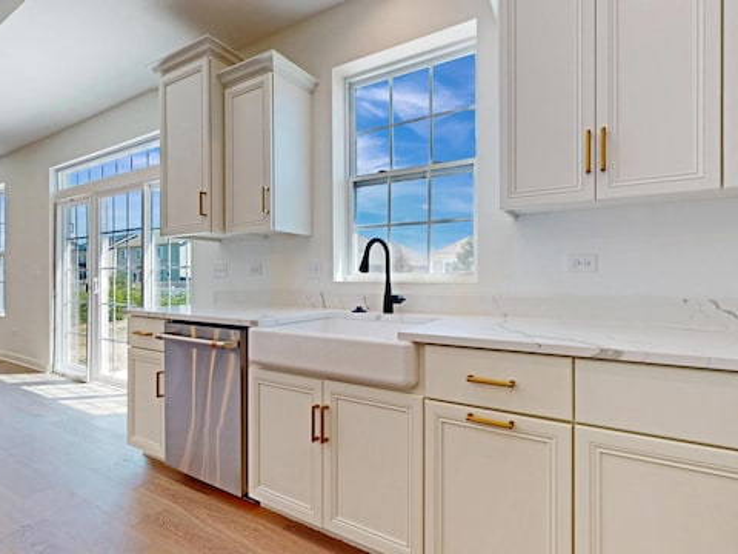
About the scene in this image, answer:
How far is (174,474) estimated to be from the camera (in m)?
2.55

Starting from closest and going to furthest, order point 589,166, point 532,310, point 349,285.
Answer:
point 589,166
point 532,310
point 349,285

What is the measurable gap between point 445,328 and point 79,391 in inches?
166

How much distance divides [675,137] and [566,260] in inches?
25.7

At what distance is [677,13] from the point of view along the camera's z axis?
4.47 ft

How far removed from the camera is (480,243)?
2.14 meters

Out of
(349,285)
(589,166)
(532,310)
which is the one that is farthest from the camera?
(349,285)

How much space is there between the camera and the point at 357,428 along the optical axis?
1698 mm

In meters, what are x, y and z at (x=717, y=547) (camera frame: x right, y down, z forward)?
(0.87, 0.68, 1.06)

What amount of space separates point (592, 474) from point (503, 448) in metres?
0.26

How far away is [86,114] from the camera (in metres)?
4.54

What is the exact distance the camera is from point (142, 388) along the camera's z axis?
268 centimetres

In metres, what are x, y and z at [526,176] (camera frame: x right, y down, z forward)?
(0.60, -0.38, 1.65)

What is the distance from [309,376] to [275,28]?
2364 mm

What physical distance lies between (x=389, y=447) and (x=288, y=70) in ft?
7.04

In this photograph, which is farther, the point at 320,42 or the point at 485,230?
the point at 320,42

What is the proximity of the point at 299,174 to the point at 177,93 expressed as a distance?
3.25 ft

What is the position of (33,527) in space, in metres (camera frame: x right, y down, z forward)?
(-1.47, 1.10, 2.04)

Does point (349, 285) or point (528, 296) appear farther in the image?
point (349, 285)

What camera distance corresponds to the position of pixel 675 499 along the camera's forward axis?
3.64 ft

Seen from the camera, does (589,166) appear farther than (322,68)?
No

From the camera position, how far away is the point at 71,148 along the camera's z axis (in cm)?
486

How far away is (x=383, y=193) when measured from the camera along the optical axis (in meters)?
2.62
